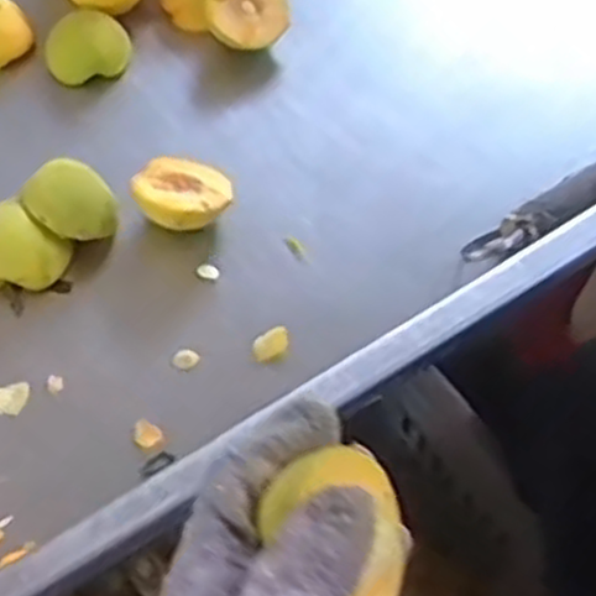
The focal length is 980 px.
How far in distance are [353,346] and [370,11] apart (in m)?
0.28

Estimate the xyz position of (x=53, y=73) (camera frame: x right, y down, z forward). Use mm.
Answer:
(-167, -153, 669)

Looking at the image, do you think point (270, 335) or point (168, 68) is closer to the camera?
point (270, 335)

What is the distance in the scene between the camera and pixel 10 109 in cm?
64.9

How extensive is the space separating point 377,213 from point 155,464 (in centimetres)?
21.0

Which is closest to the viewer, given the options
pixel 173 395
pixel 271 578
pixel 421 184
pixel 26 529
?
pixel 271 578

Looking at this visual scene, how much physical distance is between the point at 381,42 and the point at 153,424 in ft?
1.09

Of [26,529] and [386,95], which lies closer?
[26,529]

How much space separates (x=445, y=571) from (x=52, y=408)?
36.7cm

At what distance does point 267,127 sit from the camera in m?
0.65

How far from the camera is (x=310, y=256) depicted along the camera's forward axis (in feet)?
1.94

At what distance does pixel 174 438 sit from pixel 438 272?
0.18 metres

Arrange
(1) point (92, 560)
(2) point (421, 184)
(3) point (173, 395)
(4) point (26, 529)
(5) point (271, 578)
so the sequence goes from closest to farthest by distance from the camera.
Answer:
(5) point (271, 578), (1) point (92, 560), (4) point (26, 529), (3) point (173, 395), (2) point (421, 184)

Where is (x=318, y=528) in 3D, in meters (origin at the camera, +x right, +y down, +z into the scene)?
(0.007, 0.075, 0.315)

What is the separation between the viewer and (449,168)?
63.0 centimetres

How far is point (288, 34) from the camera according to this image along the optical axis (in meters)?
0.70

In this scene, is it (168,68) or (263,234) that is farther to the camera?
(168,68)

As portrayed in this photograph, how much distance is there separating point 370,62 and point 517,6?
115mm

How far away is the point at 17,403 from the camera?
534 mm

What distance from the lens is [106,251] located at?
58.2cm

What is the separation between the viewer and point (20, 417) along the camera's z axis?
0.53 m

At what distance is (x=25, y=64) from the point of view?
26.66 inches

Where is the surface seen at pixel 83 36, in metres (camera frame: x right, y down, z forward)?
(-0.145, -0.176, 0.662)
